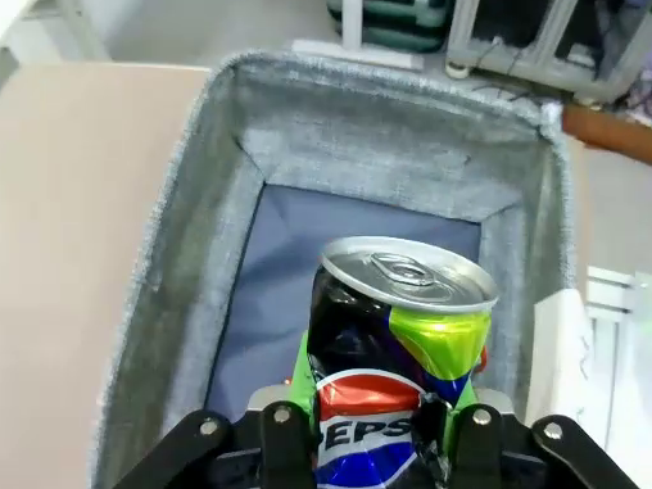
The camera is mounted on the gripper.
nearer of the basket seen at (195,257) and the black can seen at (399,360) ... black can
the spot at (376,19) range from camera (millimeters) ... 1339
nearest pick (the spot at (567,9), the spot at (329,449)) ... spot at (329,449)
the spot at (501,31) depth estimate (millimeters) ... 1268
